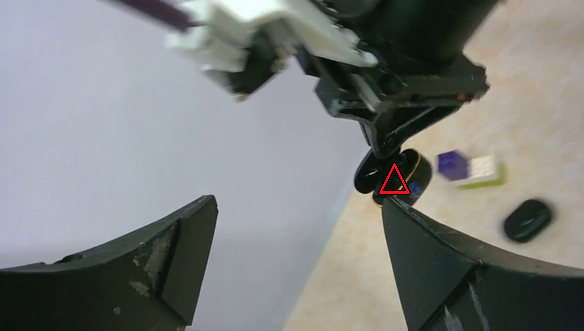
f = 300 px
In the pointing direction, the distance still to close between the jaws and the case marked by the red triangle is 0.060 metres.
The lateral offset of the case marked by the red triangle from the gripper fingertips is 0.076 metres right.
